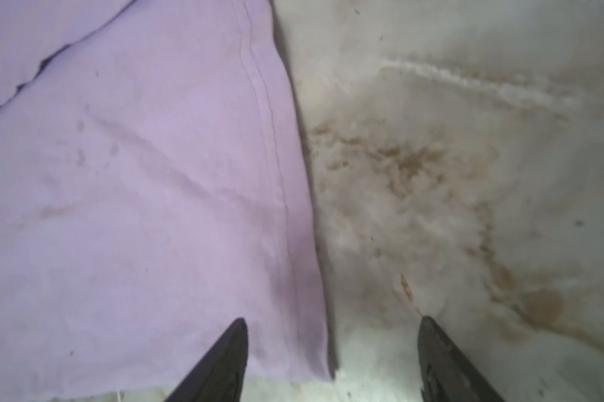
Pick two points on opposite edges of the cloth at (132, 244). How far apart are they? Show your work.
Real size ≈ 20.9 cm
Opposite edges: (111, 20), (146, 386)
Apparent size = sqrt((146 - 111)^2 + (386 - 20)^2) = 368 px
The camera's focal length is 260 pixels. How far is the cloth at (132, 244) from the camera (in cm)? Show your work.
Depth = focal length * real size / apparent size = 260 * 20.9 / 368 = 14.8 cm
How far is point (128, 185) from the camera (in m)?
0.156
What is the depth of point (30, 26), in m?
0.209
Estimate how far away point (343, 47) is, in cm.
11.6
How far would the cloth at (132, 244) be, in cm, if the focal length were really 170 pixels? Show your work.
Depth = focal length * real size / apparent size = 170 * 20.9 / 368 = 9.7 cm
